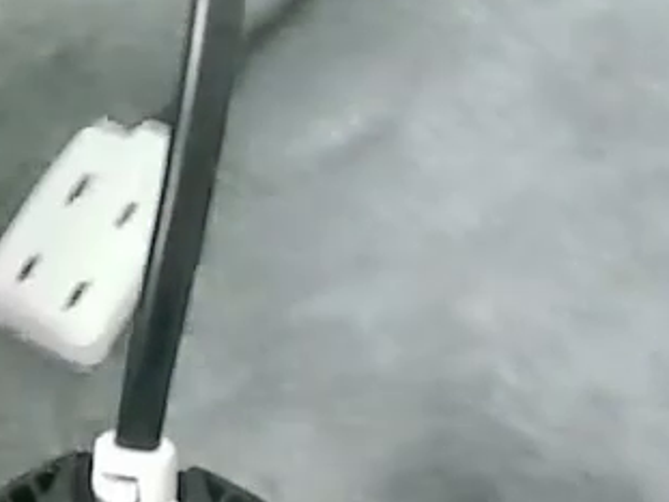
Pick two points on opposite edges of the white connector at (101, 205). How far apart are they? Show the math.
Actual size ≈ 5.5 cm
Opposite edges: (30, 342), (142, 126)
Apparent size = sqrt((142 - 30)^2 + (342 - 126)^2) = 243 px
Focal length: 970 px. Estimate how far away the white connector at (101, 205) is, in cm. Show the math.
Depth = focal length * actual size / apparent size = 970 * 5.5 / 243 = 22.0 cm
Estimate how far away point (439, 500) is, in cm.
21.2
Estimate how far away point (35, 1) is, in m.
0.247
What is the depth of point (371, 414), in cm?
21.8
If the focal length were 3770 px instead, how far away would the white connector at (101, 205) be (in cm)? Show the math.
Depth = focal length * actual size / apparent size = 3770 * 5.5 / 243 = 85.3 cm
